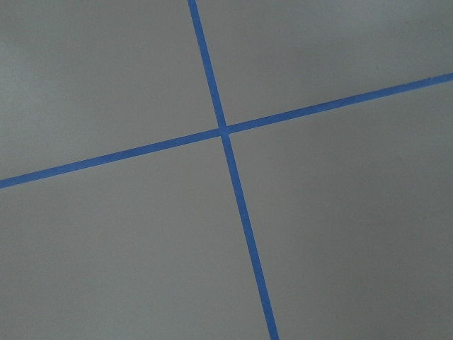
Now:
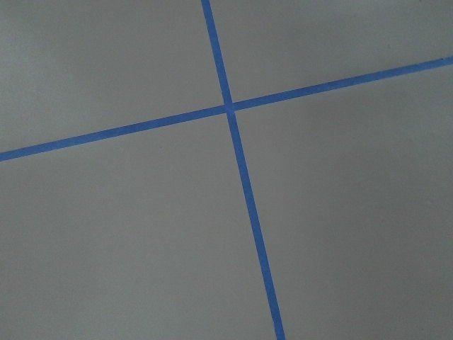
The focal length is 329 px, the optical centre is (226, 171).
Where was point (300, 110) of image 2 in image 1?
[292, 132]
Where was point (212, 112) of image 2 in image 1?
[207, 136]
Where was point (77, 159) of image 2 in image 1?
[77, 184]
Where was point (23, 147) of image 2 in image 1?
[24, 174]
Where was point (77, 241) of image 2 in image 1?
[78, 265]
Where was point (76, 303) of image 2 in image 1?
[78, 326]
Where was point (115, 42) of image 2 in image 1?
[112, 70]
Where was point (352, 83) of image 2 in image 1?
[342, 105]
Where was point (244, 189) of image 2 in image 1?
[240, 210]
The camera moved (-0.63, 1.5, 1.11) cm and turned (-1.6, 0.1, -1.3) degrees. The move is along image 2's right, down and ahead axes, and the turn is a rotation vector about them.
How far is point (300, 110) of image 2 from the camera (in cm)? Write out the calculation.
Same point in image 1: (292, 132)
Lens distortion: small
Without the rotation = (292, 132) rotated by (1.6, -0.1, 1.3) degrees = (293, 124)
Parallax in y = 124 − 110 = 14 px
Pixels from centre = 124 − 171 = -47 px
Depth = (focal length × move down − pixels from centre × move ahead) ÷ parallax = (329 × 1.5 − (-47) × 1.11) ÷ 14 = (493.5 − (-52.17)) ÷ 14 = 545.67 ÷ 14 = 39.0 cm
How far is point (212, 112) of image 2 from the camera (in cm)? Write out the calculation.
Same point in image 1: (207, 136)
Lens distortion: small
Without the rotation = (207, 136) rotated by (1.6, -0.1, 1.3) degrees = (207, 126)
Parallax in y = 126 − 112 = 14 px
Pixels from centre = 126 − 171 = -45 px
Depth = (focal length × move down − pixels from centre × move ahead) ÷ parallax = (329 × 1.5 − (-45) × 1.11) ÷ 14 = (493.5 − (-49.95)) ÷ 14 = 543.45 ÷ 14 = 38.8 cm
